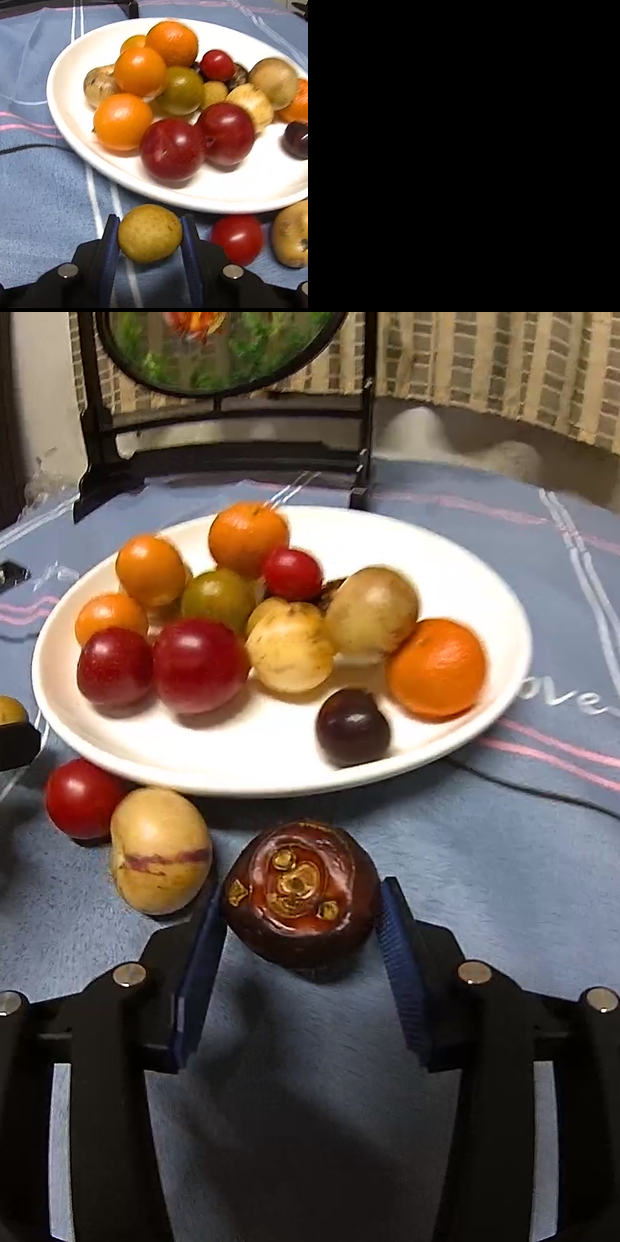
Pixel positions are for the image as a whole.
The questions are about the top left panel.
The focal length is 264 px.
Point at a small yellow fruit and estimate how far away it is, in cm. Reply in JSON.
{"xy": [149, 233], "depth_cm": 10.4}
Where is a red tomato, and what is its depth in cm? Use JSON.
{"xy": [237, 238], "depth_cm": 12.4}
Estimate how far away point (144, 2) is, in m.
0.422
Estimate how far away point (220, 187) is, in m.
0.167
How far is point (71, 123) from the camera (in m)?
0.164
